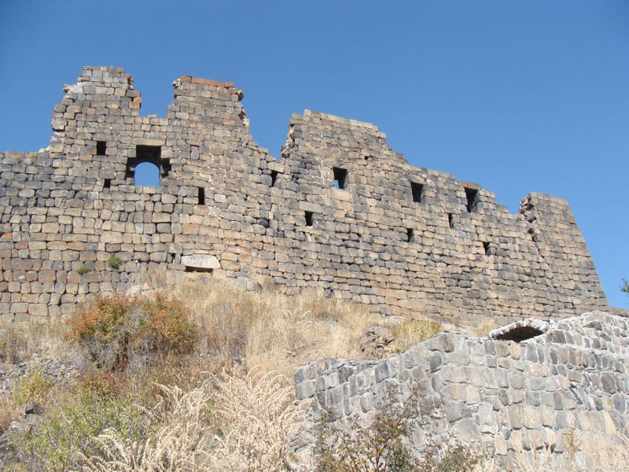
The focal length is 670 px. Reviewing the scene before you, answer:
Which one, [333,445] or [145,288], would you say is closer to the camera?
[333,445]

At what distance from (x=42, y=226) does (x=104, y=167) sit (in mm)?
1795

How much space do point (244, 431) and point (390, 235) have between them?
10221mm

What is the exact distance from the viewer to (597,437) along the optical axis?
720 cm

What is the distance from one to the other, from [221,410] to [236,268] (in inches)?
273

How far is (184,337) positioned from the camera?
1012cm

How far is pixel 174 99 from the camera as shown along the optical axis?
1514 centimetres

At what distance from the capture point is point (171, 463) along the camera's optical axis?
19.2 ft

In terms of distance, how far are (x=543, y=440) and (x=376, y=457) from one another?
191 centimetres

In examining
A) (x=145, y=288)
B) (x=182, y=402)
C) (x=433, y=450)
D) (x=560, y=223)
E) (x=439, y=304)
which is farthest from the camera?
(x=560, y=223)

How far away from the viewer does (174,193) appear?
549 inches

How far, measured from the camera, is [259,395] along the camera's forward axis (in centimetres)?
677

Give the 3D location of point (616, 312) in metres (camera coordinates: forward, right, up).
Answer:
(17.66, 8.01, -2.03)

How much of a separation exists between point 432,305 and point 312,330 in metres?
5.11

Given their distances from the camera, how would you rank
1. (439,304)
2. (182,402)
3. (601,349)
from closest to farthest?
(182,402), (601,349), (439,304)

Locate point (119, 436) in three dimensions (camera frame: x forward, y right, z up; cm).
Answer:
(619, -181, -187)

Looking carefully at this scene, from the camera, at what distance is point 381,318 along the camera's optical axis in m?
14.4

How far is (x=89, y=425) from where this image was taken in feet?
22.7

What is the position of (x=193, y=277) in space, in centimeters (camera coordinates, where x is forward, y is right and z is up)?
(1310, -237, -81)

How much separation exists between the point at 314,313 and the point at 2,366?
550 centimetres

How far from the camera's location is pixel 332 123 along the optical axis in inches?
656

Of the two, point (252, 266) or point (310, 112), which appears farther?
point (310, 112)

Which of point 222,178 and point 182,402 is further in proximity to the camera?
point 222,178
